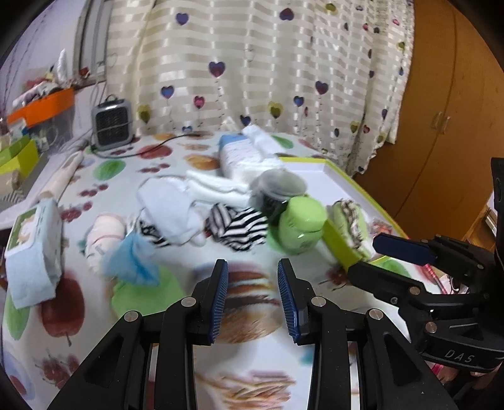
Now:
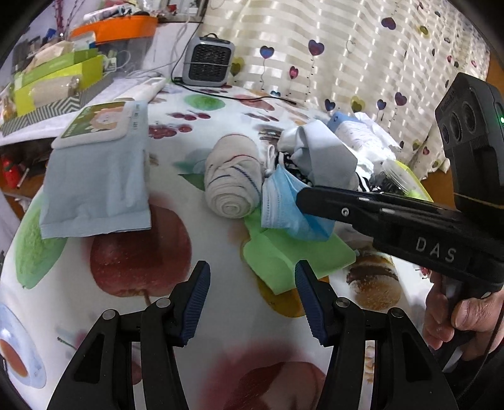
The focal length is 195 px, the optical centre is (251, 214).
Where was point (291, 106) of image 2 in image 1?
[195, 139]
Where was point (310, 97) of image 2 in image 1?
[225, 118]
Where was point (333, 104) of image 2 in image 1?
[248, 118]
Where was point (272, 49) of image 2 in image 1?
[171, 87]
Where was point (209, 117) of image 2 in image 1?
[106, 187]
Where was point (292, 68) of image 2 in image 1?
[196, 98]
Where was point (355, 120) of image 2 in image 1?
[238, 139]
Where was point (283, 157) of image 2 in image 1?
[139, 219]
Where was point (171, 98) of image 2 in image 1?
[85, 173]
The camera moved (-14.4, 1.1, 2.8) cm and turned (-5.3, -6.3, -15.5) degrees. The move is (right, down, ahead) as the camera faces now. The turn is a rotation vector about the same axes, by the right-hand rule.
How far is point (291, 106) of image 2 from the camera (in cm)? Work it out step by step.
Match in image 1: (195, 139)
Lens distortion: too large to triangulate
Depth by eye ~ 45.8 cm
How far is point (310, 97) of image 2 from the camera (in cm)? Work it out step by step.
Match in image 1: (225, 118)
Lens distortion: too large to triangulate
Depth by eye ~ 62.1 cm
